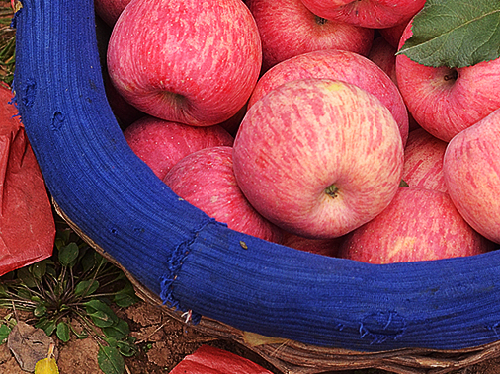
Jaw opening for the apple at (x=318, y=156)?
It measures about 7.9cm.
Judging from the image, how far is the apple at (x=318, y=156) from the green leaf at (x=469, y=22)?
I'd say 11.8cm.
